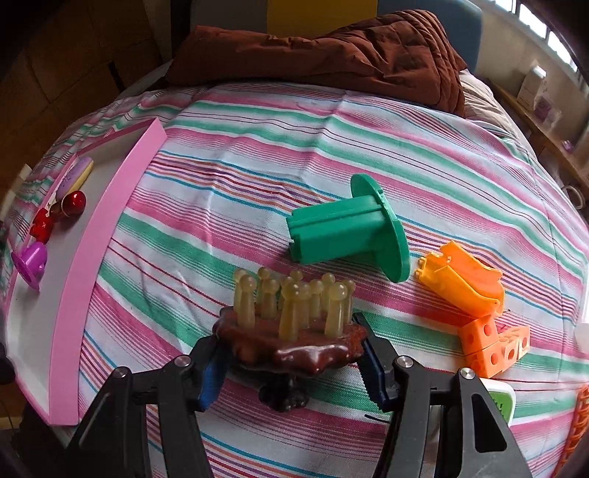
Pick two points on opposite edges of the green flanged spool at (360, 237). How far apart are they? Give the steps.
Real size: about 4.8 cm
Endpoints: (318, 262), (397, 217)
Size in the image = sqrt((397 - 318)^2 + (262 - 217)^2) = 91 px
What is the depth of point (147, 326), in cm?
11.5
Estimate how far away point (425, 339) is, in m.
0.111
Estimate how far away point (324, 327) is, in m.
0.080
